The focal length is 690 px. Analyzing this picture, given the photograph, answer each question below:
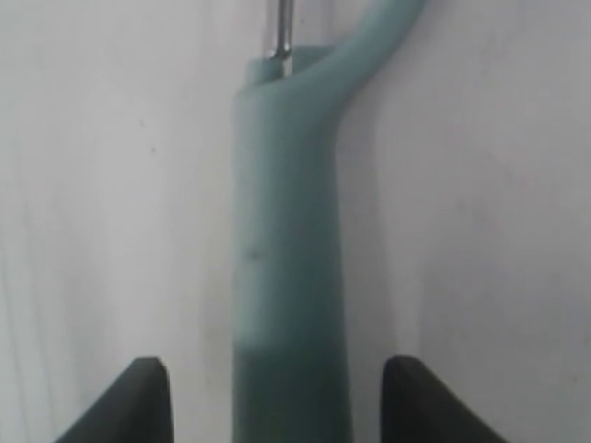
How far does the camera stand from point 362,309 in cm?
13.0

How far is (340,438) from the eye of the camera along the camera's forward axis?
4.84 inches

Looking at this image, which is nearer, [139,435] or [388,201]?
[139,435]

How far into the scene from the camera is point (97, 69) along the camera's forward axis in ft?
0.40

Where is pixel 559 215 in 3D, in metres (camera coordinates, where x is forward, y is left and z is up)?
(0.125, -0.047, 0.001)

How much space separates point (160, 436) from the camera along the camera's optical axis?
0.11 m

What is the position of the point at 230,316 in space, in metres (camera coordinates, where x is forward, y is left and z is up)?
(0.131, 0.012, -0.018)

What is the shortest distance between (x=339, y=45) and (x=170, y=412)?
0.07m

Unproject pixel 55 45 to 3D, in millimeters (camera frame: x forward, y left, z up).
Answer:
(121, 42, 31)

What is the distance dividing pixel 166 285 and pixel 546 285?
0.229 ft

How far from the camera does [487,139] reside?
0.12 metres

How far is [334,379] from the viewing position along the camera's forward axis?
121mm

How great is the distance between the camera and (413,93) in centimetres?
12.1

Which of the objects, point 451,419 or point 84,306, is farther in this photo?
point 84,306

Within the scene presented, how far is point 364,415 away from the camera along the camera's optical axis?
0.13 m

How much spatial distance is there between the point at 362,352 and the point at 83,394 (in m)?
0.06

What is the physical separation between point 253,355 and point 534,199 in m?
0.06

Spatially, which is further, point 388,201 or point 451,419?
point 388,201

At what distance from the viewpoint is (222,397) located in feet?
0.44

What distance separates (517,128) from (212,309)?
0.209 feet

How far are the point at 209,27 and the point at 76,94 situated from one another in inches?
1.05
